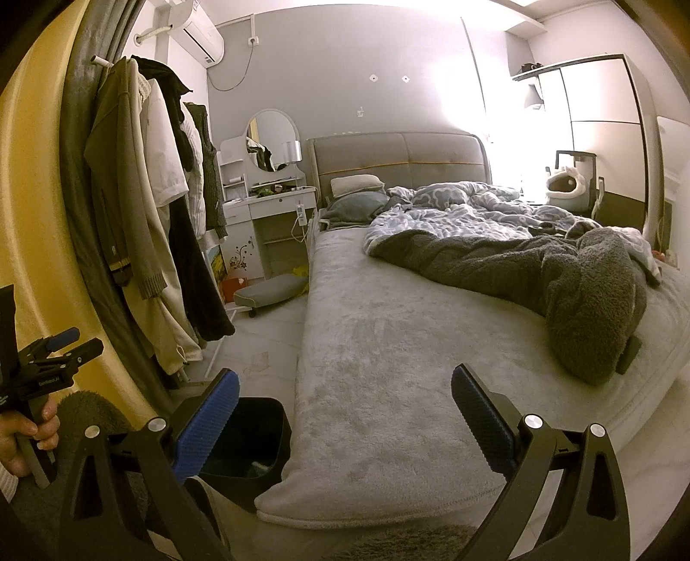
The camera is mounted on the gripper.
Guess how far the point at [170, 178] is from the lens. It's about 59.1 centimetres away.
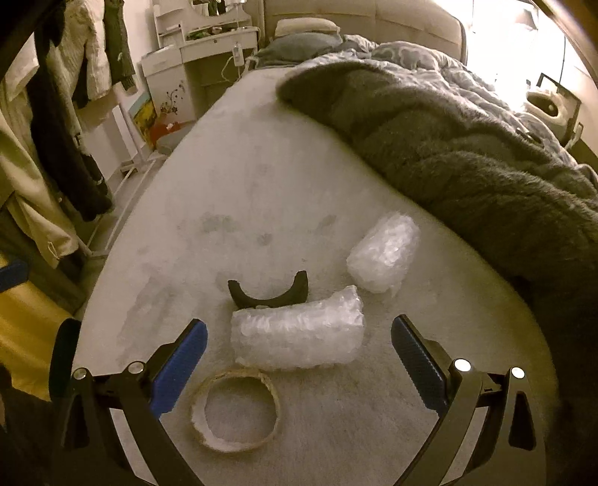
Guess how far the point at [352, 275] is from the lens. It's about 14.4 centimetres away.
